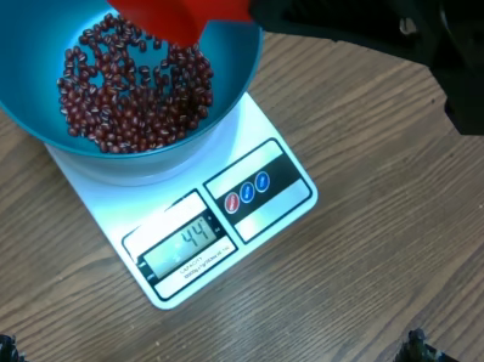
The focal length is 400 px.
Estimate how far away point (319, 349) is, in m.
0.301
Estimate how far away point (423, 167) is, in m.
0.335
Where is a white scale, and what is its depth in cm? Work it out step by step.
Location: (183, 224)
Edges: (103, 232), (268, 119)
Span in the image = √((268 - 103)² + (232 - 119)²) = 200 px
Physical span ≈ 15.3 cm
Distance = focal length × physical span / span in the image = 400 × 15.3 / 200 = 30.6 cm
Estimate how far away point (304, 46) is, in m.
0.350
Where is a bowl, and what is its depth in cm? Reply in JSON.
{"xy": [26, 30], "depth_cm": 26.1}
